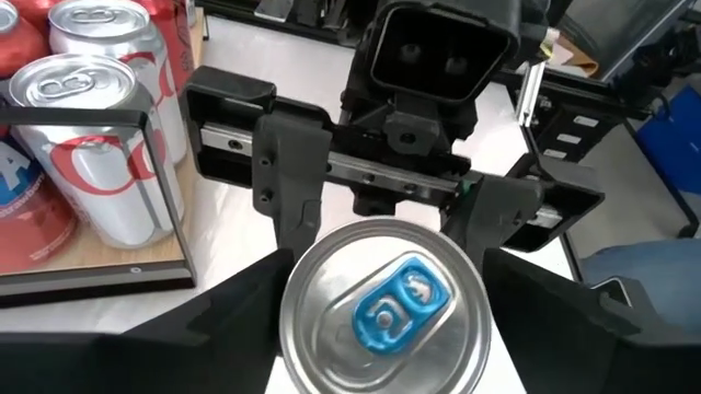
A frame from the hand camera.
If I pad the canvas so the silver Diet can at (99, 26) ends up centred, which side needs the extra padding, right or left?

left

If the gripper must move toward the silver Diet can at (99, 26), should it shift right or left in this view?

left

